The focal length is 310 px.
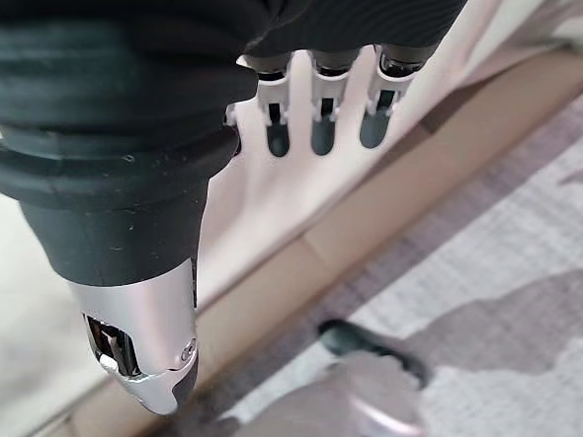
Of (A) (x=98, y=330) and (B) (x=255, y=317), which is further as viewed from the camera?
(B) (x=255, y=317)

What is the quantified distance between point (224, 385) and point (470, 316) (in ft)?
1.561

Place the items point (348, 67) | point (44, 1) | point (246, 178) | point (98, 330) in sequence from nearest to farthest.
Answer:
point (44, 1) < point (98, 330) < point (348, 67) < point (246, 178)

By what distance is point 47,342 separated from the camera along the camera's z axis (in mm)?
330

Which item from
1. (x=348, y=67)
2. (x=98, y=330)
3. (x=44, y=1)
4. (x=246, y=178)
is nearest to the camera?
(x=44, y=1)

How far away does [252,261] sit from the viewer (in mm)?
437

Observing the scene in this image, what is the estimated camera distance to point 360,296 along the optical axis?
1.938ft

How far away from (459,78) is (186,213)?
436 mm

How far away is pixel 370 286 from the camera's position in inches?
23.27

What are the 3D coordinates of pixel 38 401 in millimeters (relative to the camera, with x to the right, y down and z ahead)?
(-325, 236, 376)

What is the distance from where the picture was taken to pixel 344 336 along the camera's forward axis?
0.575m

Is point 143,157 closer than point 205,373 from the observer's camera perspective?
Yes

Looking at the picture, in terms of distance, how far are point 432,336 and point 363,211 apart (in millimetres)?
282

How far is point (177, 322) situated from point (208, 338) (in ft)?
1.239

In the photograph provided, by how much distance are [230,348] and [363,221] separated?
24.7 centimetres

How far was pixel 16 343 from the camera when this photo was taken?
0.311 metres

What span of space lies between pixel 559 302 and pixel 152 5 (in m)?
0.667

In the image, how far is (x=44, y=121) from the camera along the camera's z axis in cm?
4.3

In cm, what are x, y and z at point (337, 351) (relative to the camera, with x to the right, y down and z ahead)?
(8.4, 24.6, 57.1)

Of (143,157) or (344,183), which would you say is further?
(344,183)

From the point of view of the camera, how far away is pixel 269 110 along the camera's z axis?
6.50 inches

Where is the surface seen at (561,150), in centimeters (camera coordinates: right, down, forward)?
(47.8, -12.0, 57.8)

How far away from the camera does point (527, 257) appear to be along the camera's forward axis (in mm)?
541
